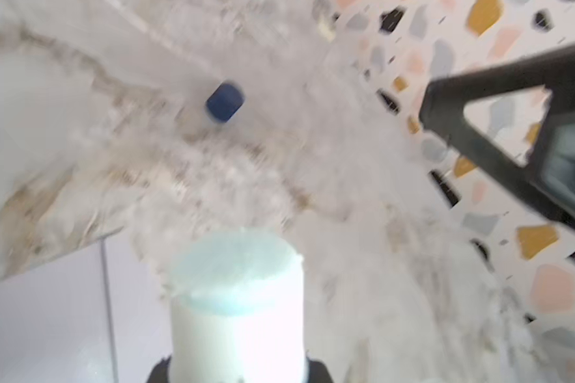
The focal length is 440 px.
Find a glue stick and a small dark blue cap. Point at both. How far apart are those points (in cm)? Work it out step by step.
Glue stick: pixel (234, 281), depth ≈ 6.7 cm
Small dark blue cap: pixel (225, 99), depth ≈ 37.3 cm
Gap in the image plane ≈ 5.7 cm
Depth gap = 37.3 − 6.7 = 30.6 cm
Straight-line distance = √(gap in the image plane² + depth gap²) = √(5.7² + 30.6²) = 31.1 cm
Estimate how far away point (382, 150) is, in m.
0.540
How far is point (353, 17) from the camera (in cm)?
70.5
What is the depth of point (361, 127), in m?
0.537
